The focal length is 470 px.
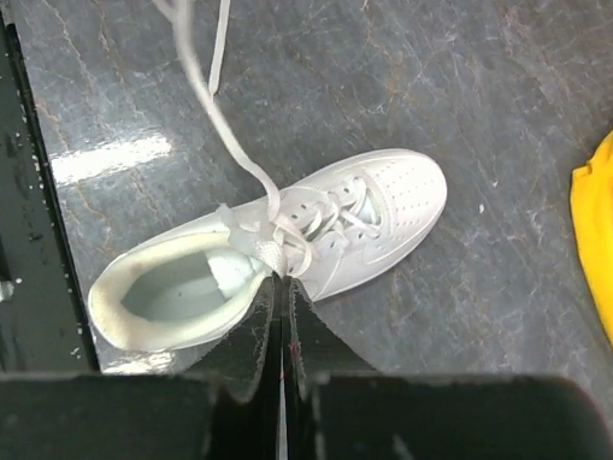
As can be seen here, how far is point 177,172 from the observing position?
1.255ft

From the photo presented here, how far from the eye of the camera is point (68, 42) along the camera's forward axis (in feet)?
1.219

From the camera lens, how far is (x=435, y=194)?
370 mm

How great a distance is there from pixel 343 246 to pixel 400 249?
2.58 inches

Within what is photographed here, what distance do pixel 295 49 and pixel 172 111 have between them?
120 millimetres

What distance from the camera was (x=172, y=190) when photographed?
1.249 feet

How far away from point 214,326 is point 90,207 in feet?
0.511

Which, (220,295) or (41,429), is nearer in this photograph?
(41,429)

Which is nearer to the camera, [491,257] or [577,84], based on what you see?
[491,257]

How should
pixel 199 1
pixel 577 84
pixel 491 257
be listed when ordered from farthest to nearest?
pixel 577 84, pixel 491 257, pixel 199 1

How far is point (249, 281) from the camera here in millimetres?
303

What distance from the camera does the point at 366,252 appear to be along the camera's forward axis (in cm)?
35.1

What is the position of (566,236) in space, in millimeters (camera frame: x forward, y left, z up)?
(452, -246, -6)

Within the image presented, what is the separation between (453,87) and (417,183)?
134 millimetres

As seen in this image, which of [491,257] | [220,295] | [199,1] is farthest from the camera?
[491,257]

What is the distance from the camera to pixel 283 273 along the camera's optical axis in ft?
0.952

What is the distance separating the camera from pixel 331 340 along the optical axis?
95 millimetres

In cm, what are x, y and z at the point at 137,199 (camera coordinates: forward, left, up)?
(37.5, 13.6, 2.5)

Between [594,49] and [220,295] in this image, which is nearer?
[220,295]

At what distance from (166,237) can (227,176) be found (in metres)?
0.112

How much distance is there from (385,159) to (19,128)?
28.8cm

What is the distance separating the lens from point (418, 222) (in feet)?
1.203

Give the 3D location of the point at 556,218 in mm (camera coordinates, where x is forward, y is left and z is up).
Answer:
(451, -237, 11)
